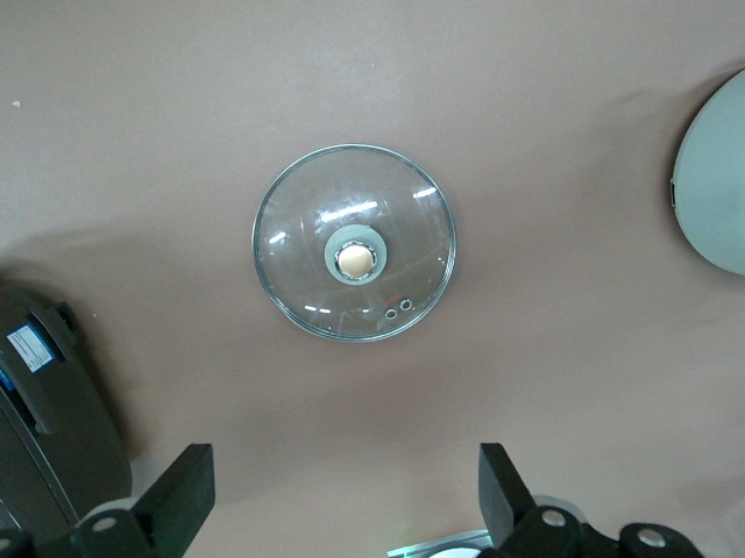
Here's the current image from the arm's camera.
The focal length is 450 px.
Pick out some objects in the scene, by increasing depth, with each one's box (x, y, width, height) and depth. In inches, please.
- black plastic case: [0, 286, 132, 258]; 18.1 in
- glass pot lid: [253, 144, 203, 198]; 18.9 in

